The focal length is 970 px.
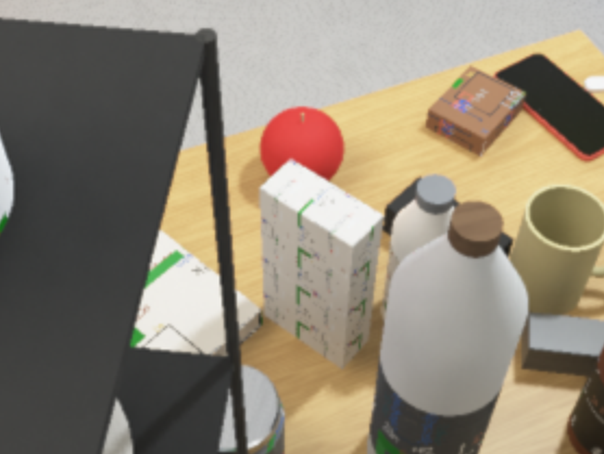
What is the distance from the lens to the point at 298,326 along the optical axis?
85.3 centimetres

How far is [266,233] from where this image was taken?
0.78 metres

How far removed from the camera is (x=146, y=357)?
0.57 metres

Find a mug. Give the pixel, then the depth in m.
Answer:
(559,266), 0.826 m

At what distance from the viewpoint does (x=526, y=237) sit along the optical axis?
833 millimetres

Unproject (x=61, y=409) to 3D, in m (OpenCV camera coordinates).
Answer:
(-0.068, 0.052, 0.277)

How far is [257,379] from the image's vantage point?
0.74 meters

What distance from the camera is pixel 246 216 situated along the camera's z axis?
37.60 inches

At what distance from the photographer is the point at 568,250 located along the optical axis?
80.8cm

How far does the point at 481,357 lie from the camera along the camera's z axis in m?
0.60
